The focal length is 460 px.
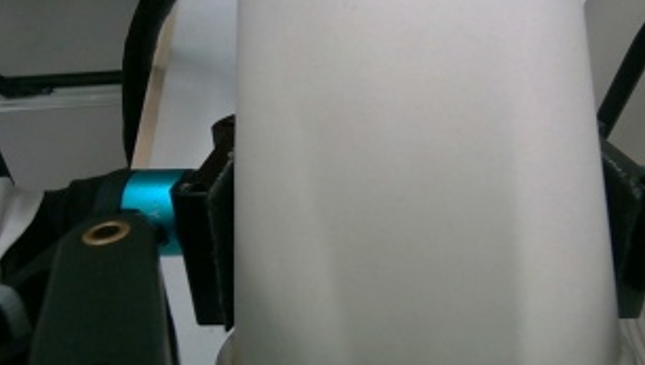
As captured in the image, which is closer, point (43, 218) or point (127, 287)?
point (127, 287)

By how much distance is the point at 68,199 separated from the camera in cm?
33.3

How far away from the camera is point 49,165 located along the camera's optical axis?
3.880 feet

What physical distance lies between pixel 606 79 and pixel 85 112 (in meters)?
1.41

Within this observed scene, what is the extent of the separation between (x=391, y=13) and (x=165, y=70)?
0.961ft

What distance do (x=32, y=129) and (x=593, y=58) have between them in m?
1.42

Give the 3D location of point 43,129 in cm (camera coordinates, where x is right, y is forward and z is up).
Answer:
(-73.8, 127.9, 14.1)

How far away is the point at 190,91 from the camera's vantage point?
313mm

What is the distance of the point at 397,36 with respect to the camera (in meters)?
0.07

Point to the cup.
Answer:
(416, 157)

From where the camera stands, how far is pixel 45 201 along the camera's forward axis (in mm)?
315

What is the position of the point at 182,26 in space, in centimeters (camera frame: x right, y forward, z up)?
(-11.4, 38.1, 12.8)

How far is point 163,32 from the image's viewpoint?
37.6cm

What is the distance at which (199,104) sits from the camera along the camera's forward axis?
302 mm

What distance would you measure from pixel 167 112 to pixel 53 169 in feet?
3.38

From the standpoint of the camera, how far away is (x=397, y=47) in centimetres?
7.3

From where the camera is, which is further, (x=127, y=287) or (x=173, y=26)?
(x=173, y=26)

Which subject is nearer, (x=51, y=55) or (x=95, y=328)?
(x=95, y=328)
